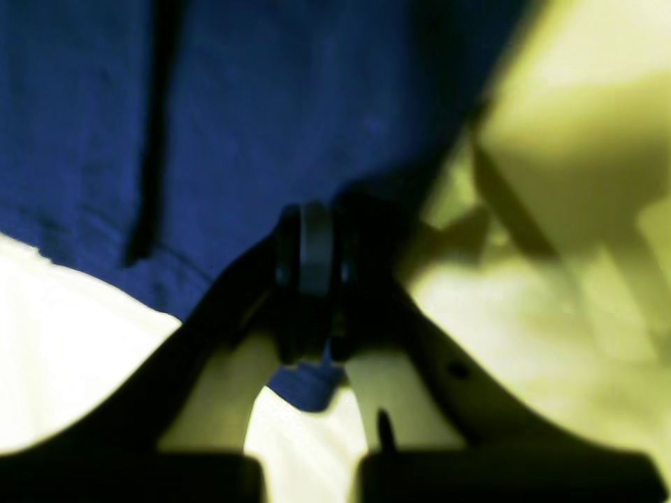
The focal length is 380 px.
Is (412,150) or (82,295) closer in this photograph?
(412,150)

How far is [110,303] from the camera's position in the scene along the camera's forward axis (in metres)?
0.207

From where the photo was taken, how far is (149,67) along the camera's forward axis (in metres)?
0.143

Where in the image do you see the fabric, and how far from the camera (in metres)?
(30,105), 0.181 metres

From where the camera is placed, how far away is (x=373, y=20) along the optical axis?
111 mm

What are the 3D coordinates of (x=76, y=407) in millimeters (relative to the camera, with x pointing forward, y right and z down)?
(263, -190, 115)

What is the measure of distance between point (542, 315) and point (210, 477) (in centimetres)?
11.7

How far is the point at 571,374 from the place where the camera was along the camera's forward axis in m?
0.127

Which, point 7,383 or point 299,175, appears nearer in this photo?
point 299,175

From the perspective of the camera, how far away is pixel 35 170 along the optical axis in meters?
0.197

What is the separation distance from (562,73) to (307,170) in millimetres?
80

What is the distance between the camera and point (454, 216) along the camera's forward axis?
4.94 inches

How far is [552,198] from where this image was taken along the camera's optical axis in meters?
0.112

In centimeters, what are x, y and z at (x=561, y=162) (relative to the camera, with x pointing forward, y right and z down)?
(10.8, 6.2, -2.4)

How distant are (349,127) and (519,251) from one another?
0.218 feet

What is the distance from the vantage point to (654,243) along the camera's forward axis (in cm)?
10.6

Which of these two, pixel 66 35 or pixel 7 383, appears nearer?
pixel 66 35

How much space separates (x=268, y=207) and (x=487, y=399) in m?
0.114
